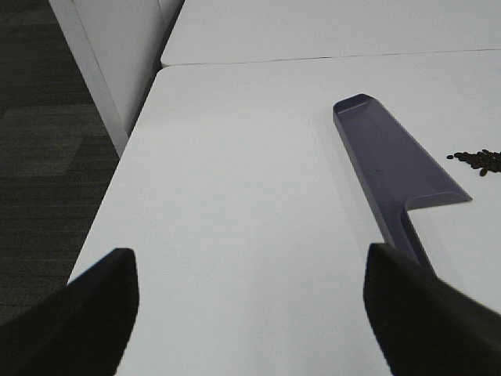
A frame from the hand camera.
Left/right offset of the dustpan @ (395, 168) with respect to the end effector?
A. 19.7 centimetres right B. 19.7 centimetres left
A
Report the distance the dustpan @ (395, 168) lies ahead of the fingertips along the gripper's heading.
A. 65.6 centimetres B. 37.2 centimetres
B
